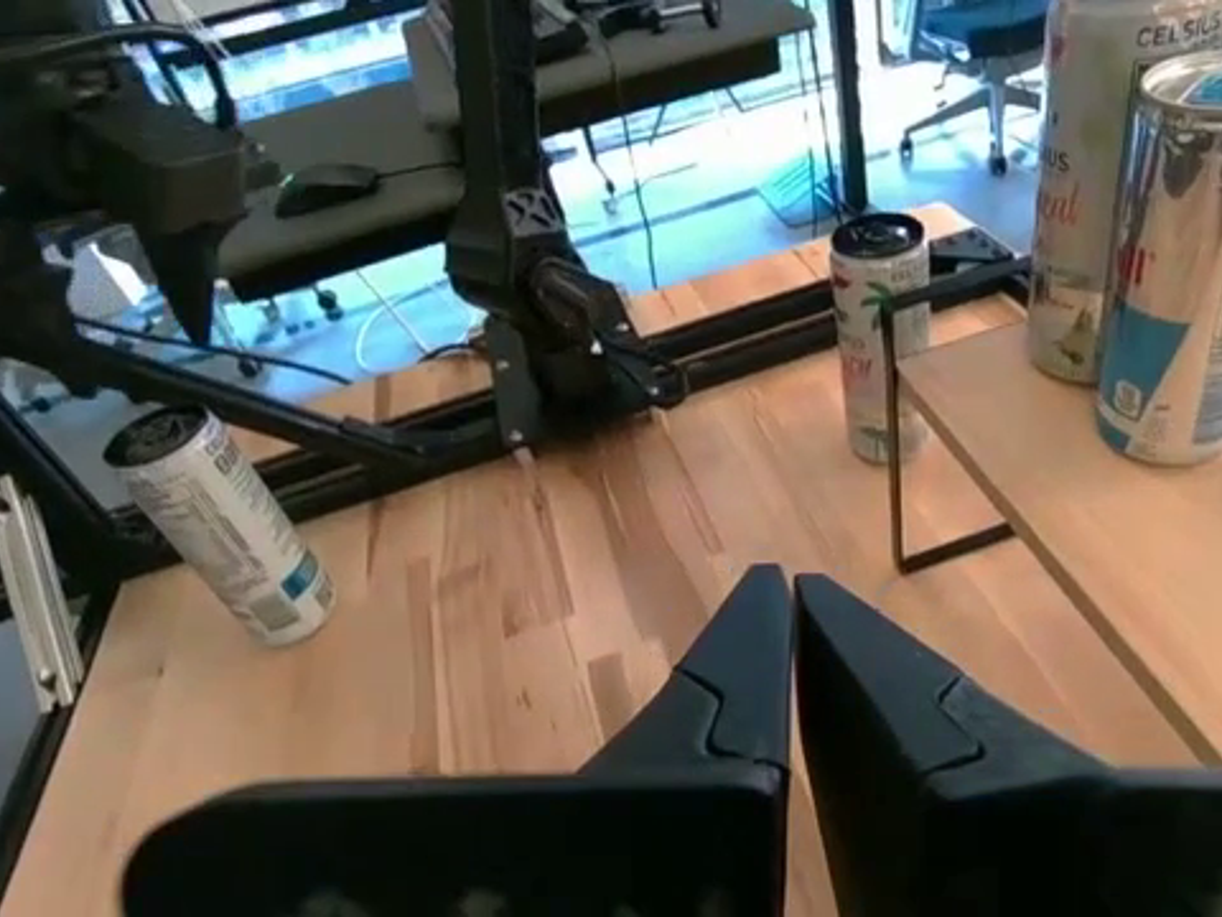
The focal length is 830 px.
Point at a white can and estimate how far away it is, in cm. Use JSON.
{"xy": [194, 485], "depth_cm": 44.0}
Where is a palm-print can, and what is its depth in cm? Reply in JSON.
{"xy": [879, 243], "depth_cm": 47.2}
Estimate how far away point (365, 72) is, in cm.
293.5
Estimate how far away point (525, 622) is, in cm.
50.6
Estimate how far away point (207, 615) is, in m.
0.557
